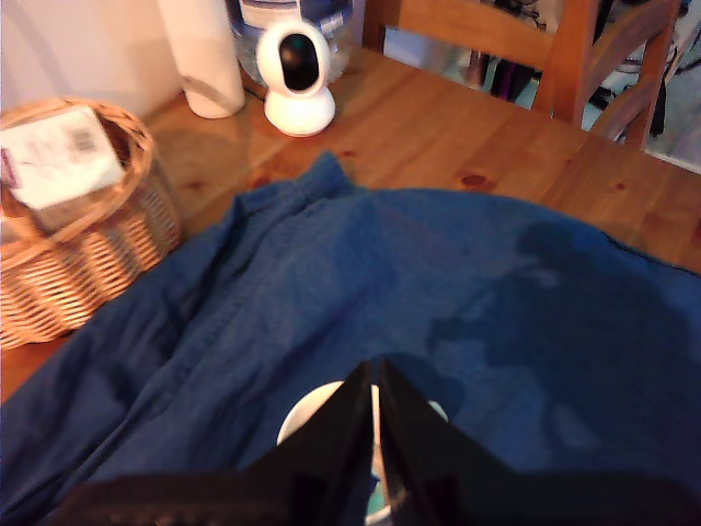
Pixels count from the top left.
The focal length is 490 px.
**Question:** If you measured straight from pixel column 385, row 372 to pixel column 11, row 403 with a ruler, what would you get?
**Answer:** ~34.1 centimetres

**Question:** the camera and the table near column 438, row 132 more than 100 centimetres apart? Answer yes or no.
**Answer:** no

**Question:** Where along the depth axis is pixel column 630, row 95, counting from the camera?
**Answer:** ~78.7 centimetres

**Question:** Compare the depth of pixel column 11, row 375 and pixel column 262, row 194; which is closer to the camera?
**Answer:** pixel column 11, row 375

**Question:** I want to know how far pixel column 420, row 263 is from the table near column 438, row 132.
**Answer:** ~22.1 centimetres

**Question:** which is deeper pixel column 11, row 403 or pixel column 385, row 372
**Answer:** pixel column 11, row 403

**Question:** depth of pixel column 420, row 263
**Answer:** ~44.5 centimetres

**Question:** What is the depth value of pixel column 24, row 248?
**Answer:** ~33.3 centimetres

